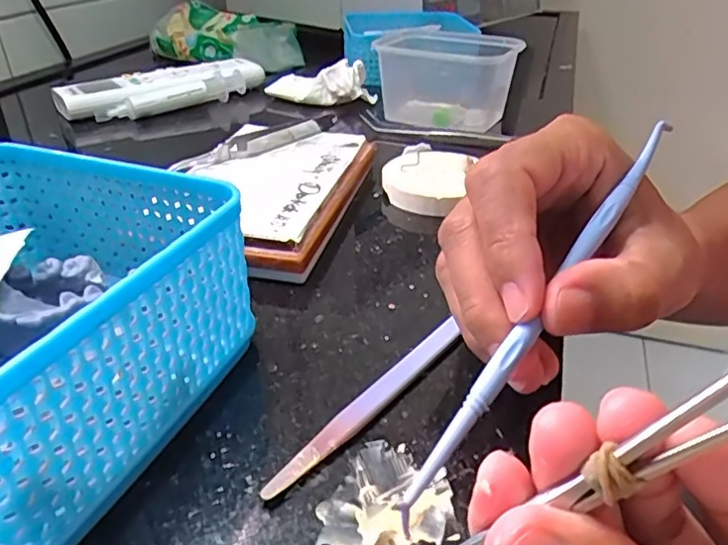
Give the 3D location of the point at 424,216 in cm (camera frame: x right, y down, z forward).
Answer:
(3.4, -3.2, 33.5)

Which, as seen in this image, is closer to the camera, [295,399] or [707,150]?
[295,399]

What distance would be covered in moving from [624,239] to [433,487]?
0.10 m

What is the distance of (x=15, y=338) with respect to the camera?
0.669 feet

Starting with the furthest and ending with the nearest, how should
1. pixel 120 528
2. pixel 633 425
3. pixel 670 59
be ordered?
pixel 670 59
pixel 120 528
pixel 633 425

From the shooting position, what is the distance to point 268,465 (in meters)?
0.19

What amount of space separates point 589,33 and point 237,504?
1208 millimetres

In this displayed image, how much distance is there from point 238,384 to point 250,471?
4.2 cm

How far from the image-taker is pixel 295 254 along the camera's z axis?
267 mm

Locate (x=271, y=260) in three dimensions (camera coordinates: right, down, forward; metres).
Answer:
(-0.042, -0.006, 0.267)

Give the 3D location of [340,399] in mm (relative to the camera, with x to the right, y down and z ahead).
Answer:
(-8, 46, 211)

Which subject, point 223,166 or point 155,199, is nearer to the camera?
point 155,199

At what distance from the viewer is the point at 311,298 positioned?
26.4 centimetres

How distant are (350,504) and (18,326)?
0.13m

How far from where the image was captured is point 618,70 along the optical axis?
3.992ft

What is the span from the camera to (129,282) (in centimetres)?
15.7

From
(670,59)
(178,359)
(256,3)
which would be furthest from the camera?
(670,59)

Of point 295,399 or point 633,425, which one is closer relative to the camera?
point 633,425

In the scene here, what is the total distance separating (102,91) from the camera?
1.568 ft

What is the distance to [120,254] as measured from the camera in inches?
9.92

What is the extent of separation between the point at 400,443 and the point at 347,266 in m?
0.11

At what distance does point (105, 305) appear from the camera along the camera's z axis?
0.15m

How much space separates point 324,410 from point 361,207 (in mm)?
181
